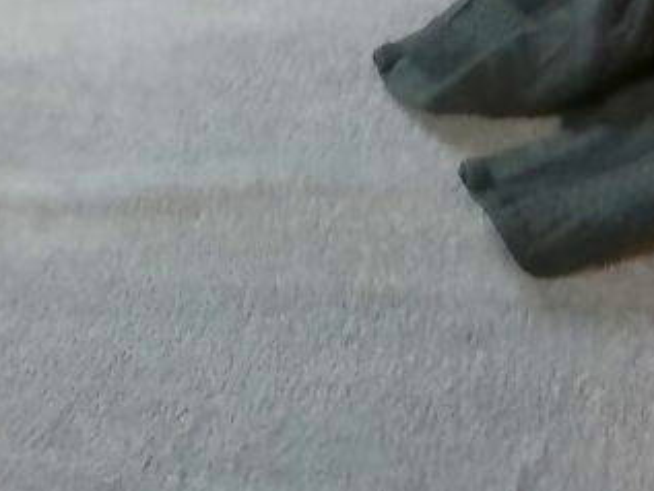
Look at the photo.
From the lens, the surface at 131,384 is about 549 millimeters away.
The z-distance from the camera to the surface at 518,42 is 534 millimeters.
Depth comparison of the surface at 27,73 and the surface at 188,265: the farther is the surface at 27,73.
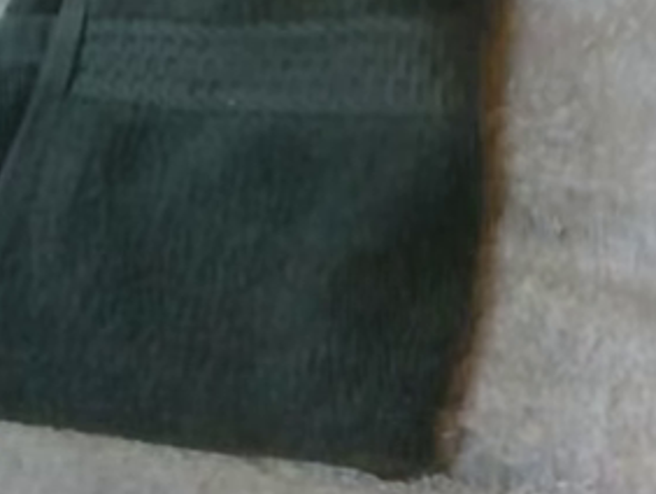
From the lens, the folded towel seen at 222,222 is about 362 millimeters away.
The z-distance from the camera to the surface at 336,147 is 363 millimeters.
